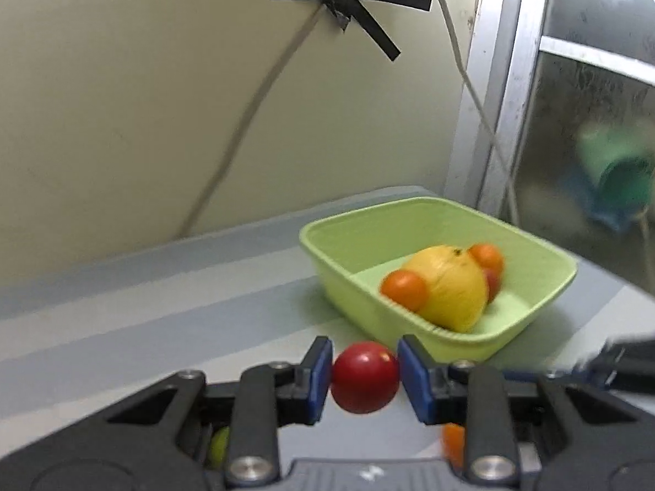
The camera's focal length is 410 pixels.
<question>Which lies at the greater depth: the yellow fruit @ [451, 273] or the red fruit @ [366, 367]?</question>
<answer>yellow fruit</answer>
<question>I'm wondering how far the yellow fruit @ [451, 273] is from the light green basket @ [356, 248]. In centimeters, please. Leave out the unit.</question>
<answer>11.4</answer>
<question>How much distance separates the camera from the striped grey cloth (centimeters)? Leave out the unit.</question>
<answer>30.6</answer>
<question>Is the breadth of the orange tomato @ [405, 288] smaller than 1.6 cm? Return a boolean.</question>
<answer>False</answer>
